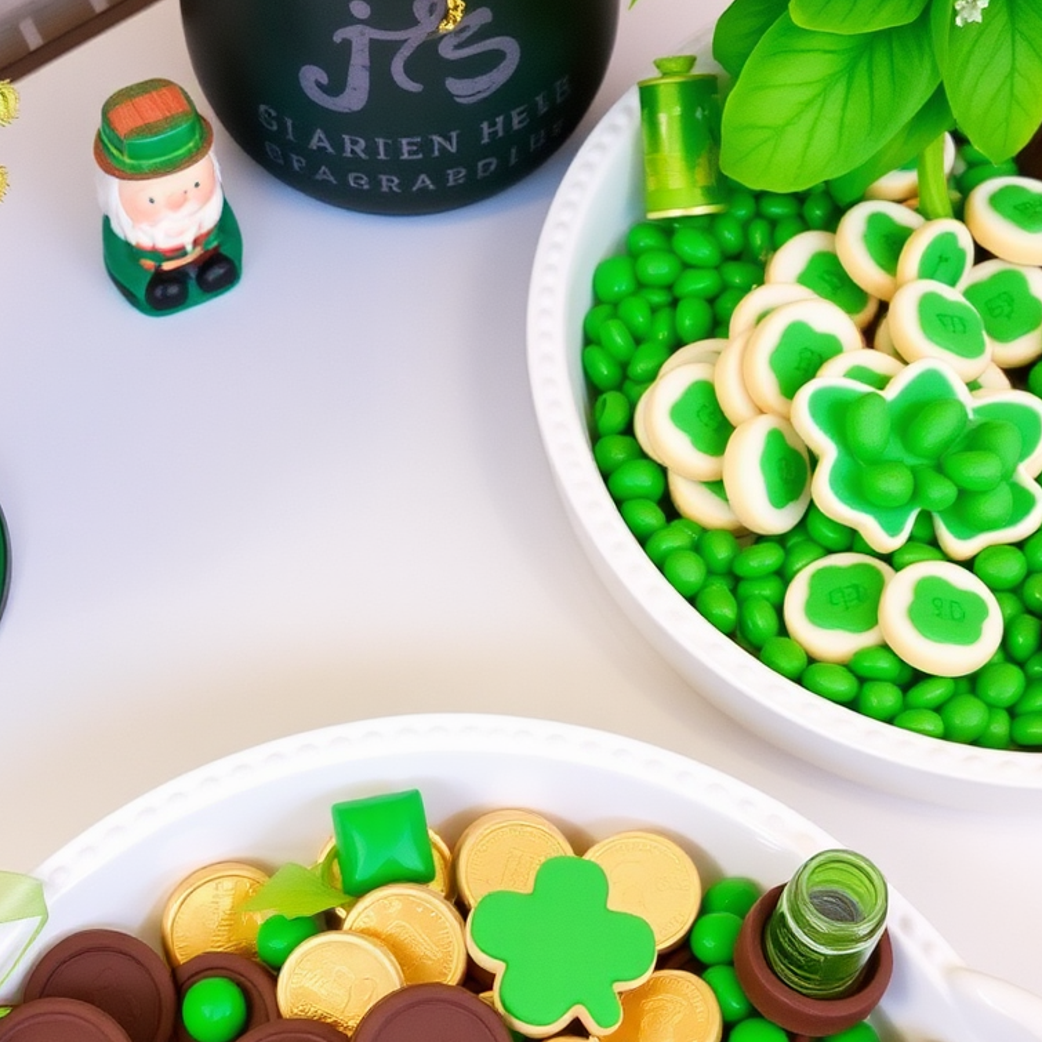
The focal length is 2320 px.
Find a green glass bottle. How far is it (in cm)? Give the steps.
Position in the image: (827, 923)
Edges: (798, 990), (856, 856)
Size in the image = √((856 − 798)² + (990 − 856)²) = 146 px
Actual size ≈ 3.4 cm
Distance = focal length × actual size / size in the image = 2320 × 3.4 / 146 = 54.0 cm
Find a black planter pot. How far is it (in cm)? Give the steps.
Position in the image: (381, 65)
Edges: (185, 15), (583, 111)
Size in the image = √((583 − 185)² + (111 − 15)²) = 409 px
Actual size ≈ 11.4 cm
Distance = focal length × actual size / size in the image = 2320 × 11.4 / 409 = 64.7 cm
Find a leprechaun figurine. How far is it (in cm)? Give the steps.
Position in the image: (164, 200)
Edges: (144, 79), (185, 305)
Size in the image = √((185 − 144)² + (305 − 79)²) = 230 px
Actual size ≈ 6.5 cm
Distance = focal length × actual size / size in the image = 2320 × 6.5 / 230 = 65.6 cm
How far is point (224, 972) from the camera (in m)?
0.584
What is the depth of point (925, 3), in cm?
56.7
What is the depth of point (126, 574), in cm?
67.1
